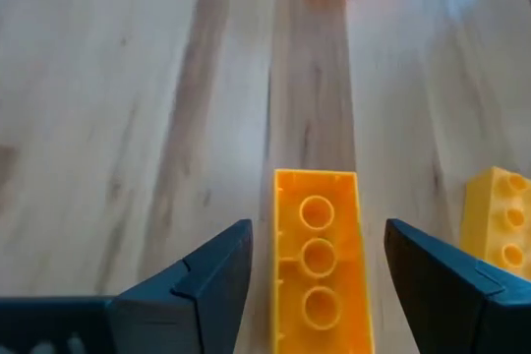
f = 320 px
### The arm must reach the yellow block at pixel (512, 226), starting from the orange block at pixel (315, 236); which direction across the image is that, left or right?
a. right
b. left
a

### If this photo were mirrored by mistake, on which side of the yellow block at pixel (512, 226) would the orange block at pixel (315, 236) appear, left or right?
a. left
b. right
b

